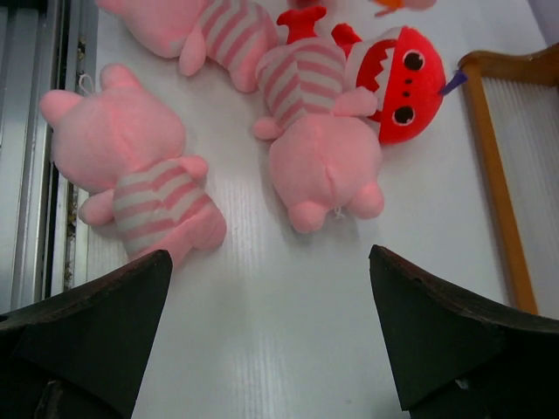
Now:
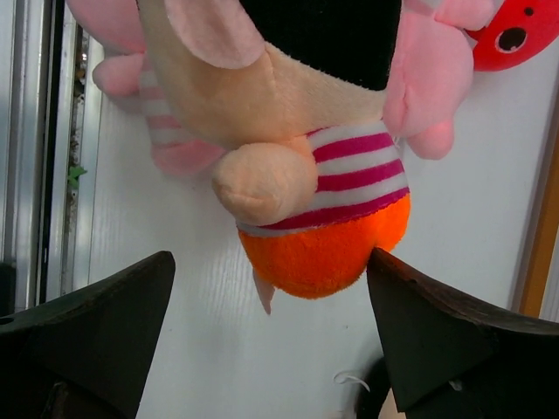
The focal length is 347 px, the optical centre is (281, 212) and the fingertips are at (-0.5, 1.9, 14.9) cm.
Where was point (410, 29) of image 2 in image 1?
[316, 125]
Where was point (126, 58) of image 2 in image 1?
[101, 194]
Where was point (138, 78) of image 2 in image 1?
[112, 206]
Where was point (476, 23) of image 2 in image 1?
[368, 110]
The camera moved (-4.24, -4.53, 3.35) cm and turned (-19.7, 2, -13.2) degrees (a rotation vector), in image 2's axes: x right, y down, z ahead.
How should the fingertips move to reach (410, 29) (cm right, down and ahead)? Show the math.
In image 1: (316, 125)
Lens distortion: small
Corrected for the turn = (316, 125) rotated by (19.7, -2, 13.2) degrees = (345, -7)
Disparity in x = 345 - 410 = -65 px
Pixels from centre = 345 - 281 = 64 px
Depth = (focal length * move right - pixels from centre * move ahead) / disparity = (347 * (-4.24) - 64 * 3.35) / (-65) = (-1471.28 - 214.4) / (-65) = -1685.68 / (-65) = 25.9 cm
Right of the camera: about 9.8 cm
Down from the camera: about -13.9 cm
From the fingertips = (right, down, depth) - fingertips = (9.8, -13.9, 25.9) - (-0.5, 1.9, 14.9) = (10.3, -15.8, 11.0) cm
Between the fingers? no
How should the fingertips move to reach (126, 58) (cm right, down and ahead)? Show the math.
In image 1: (101, 194)
Lens distortion: small
Corrected for the turn = (101, 194) rotated by (19.7, -2, 13.2) degrees = (90, 17)
Disparity in y = 17 - 58 = -41 px
Pixels from centre = 17 - 212 = -195 px
Depth = (focal length * move down - pixels from centre * move ahead) / disparity = (347 * (-4.53) - (-195) * 3.35) / (-41) = (-1571.91 - (-653.25)) / (-41) = -918.66 / (-41) = 22.4 cm
Right of the camera: about -10.2 cm
Down from the camera: about -10.1 cm
From the fingertips = (right, down, depth) - fingertips = (-10.2, -10.1, 22.4) - (-0.5, 1.9, 14.9) = (-9.7, -12.0, 7.5) cm
Between the fingers? no
